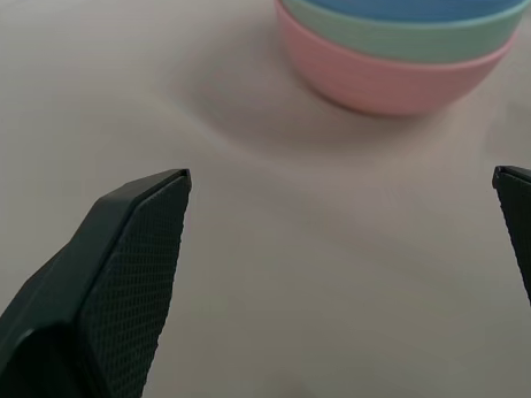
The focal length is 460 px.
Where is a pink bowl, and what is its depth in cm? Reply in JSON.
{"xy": [375, 78], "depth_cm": 21.7}
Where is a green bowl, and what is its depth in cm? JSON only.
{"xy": [394, 31], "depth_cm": 19.7}
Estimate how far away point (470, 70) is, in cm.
21.7
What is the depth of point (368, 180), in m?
0.221
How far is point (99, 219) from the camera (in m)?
0.072
